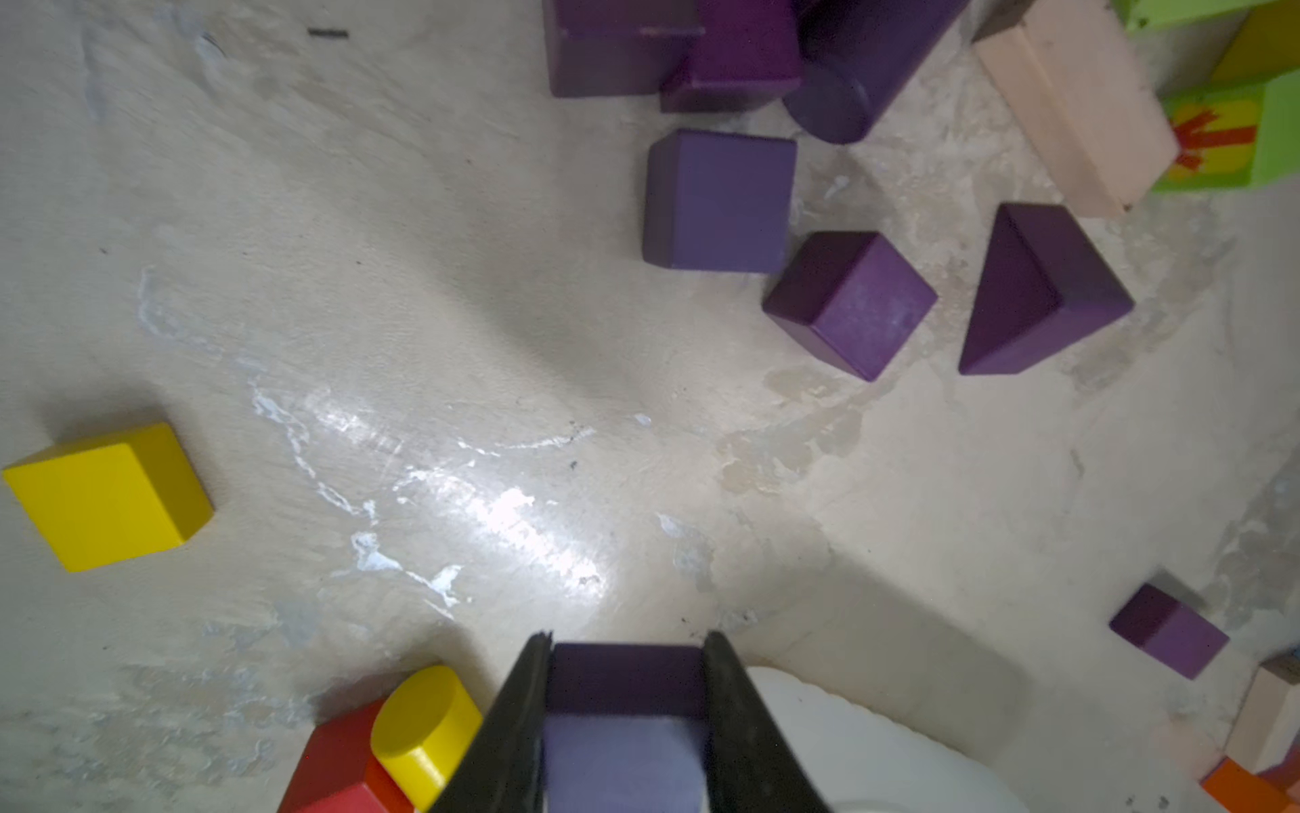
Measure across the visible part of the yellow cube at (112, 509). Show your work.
Physical size ~ 3.2 cm
Endpoints: (94, 438), (125, 558)
Size in pixels = sqrt((125 - 94)**2 + (558 - 438)**2) = 124 px
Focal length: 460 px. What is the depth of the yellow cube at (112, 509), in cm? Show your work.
Depth = focal length * physical size / size in pixels = 460 * 3.2 / 124 = 11.9 cm
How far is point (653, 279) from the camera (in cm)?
14.2
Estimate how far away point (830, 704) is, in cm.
18.9
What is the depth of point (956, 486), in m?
0.191
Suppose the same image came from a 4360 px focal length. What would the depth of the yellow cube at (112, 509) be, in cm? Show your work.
Depth = focal length * physical size / size in pixels = 4360 * 3.2 / 124 = 112.5 cm
